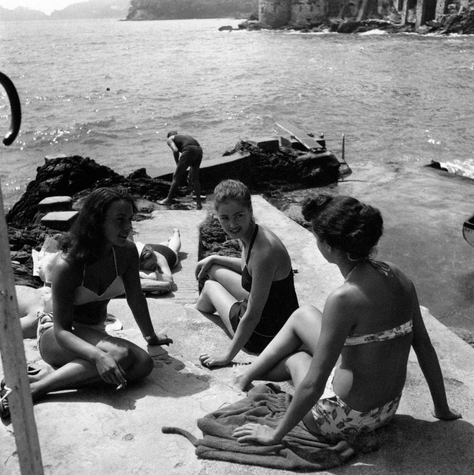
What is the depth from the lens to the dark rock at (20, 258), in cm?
600.4
